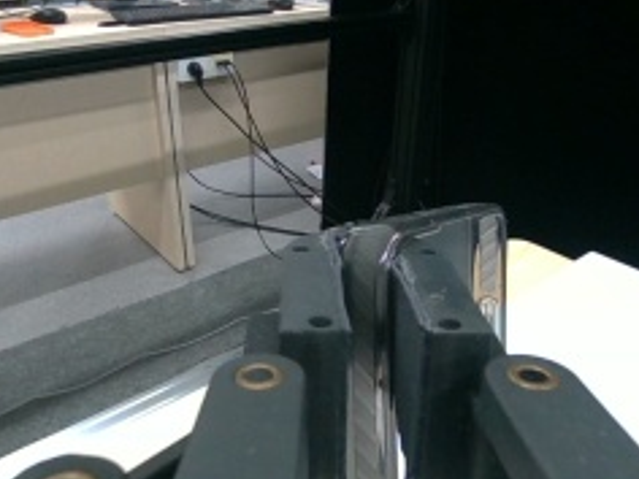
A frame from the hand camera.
Is the case seen at 369,461 less than 0.05 metres away from where the picture was taken? Yes or no?
no
Please give distance of the case seen at 369,461 from point 472,185. Use meters.
1.42
Estimate the distance from the camera to point 472,185. Use meters.
1.46
Compared with point 74,258, is point 36,404 closer to the camera? Yes or no?
yes
